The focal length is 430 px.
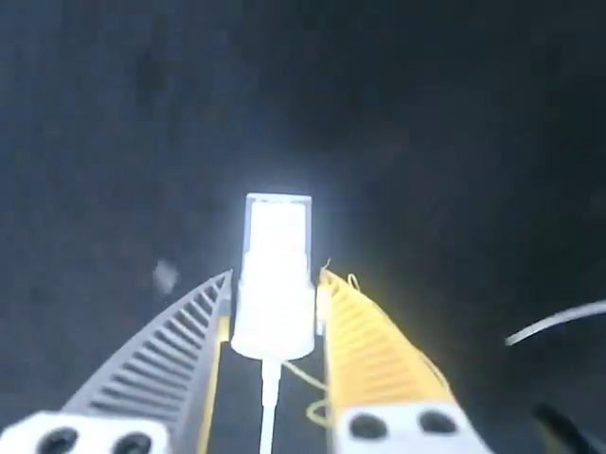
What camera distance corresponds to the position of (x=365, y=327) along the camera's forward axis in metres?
0.11

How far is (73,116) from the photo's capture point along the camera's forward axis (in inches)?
6.45

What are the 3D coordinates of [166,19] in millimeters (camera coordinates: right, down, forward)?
(-44, -71, 152)

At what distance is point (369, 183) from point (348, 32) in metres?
0.06

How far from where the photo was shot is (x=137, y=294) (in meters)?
0.20

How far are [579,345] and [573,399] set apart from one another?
3.7cm

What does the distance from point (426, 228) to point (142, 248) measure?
12.2 centimetres

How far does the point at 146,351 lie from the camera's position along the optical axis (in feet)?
0.30

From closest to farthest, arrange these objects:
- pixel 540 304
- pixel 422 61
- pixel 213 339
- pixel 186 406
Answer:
1. pixel 186 406
2. pixel 213 339
3. pixel 422 61
4. pixel 540 304

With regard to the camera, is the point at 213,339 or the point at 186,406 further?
the point at 213,339

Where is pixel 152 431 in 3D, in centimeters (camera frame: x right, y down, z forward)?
(-2.2, 3.4, 6.9)

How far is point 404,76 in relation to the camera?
0.16 meters

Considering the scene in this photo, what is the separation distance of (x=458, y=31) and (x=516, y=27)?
0.81 inches

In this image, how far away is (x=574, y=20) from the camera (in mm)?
153

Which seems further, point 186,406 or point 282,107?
point 282,107

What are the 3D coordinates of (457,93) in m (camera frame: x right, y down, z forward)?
(0.062, -0.049, 0.162)

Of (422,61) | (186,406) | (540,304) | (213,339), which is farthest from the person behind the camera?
(540,304)

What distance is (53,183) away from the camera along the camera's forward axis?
6.84 inches

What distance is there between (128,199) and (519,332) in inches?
7.44

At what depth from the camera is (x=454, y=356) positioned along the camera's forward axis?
0.21 metres

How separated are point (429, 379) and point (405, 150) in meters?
0.10

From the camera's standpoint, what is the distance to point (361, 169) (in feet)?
0.57

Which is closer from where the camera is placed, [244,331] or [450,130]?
[244,331]
